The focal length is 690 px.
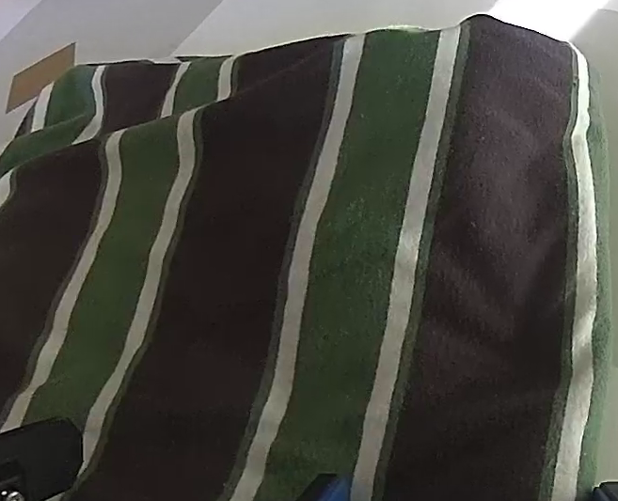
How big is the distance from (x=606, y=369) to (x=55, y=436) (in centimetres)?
13.9

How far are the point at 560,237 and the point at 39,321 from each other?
6.27 inches

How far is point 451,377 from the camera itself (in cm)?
16.6

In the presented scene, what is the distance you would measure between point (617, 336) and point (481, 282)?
0.151 ft

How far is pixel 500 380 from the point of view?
0.163m

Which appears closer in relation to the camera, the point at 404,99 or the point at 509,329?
the point at 509,329

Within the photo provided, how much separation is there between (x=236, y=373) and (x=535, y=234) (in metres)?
0.088

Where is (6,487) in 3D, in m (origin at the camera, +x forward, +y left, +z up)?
(0.122, 0.061, -0.043)

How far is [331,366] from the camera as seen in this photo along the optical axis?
0.578 ft

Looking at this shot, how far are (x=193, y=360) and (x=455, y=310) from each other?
0.238 ft

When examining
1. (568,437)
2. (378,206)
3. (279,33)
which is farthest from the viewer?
(279,33)

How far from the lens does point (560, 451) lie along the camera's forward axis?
0.147 metres

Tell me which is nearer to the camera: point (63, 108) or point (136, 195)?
point (136, 195)

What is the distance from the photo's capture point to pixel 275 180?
0.206 m

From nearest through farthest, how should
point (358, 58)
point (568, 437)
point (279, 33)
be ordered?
1. point (568, 437)
2. point (358, 58)
3. point (279, 33)

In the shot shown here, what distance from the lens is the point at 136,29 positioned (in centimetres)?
38.3

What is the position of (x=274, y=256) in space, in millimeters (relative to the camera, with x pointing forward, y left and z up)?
(196, 10, -1)

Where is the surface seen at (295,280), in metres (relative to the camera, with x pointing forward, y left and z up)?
(0.190, 0.004, -0.008)

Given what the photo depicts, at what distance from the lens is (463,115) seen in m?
0.196

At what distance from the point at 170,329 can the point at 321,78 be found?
87 mm

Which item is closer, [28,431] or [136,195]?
[28,431]

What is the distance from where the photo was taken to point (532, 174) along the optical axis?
7.41 inches

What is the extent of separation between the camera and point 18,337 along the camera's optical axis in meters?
0.210
